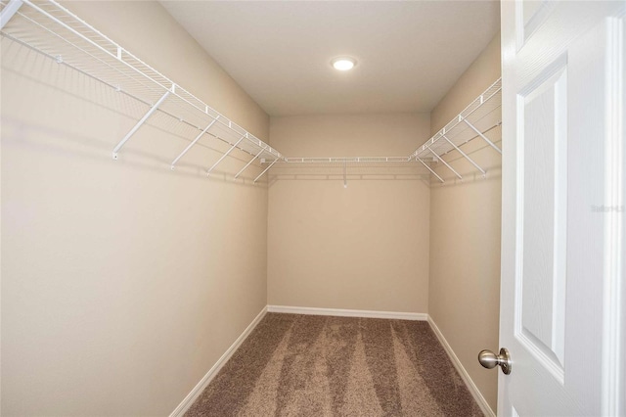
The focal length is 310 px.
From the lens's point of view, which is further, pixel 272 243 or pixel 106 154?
pixel 272 243

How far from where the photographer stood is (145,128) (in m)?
1.56

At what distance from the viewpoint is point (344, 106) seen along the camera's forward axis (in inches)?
129

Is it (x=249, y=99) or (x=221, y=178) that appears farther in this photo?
(x=249, y=99)

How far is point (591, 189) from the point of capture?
512 millimetres

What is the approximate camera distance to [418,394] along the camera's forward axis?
2121 millimetres

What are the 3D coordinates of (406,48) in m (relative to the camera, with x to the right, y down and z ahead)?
(0.62, -1.07, 2.08)

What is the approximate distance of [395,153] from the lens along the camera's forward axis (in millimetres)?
3535

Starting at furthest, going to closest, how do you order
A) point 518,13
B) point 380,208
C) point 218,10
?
point 380,208, point 218,10, point 518,13

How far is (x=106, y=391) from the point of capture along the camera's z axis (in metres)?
1.34

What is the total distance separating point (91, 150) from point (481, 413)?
8.48ft

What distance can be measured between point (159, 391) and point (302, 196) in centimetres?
239

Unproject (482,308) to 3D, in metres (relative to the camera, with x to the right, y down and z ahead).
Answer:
(1.12, 0.66, 2.05)

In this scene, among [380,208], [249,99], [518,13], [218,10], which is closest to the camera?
[518,13]

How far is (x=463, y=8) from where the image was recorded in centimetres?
166

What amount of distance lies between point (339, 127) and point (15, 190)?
305 cm

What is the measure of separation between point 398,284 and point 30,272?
3249mm

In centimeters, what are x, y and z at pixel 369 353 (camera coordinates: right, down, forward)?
(49, 125, 268)

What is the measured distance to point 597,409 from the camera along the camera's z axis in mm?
494

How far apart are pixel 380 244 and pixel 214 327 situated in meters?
2.03

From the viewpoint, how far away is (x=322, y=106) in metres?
3.29

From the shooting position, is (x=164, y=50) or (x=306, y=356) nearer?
(x=164, y=50)

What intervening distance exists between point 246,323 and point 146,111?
7.22 feet
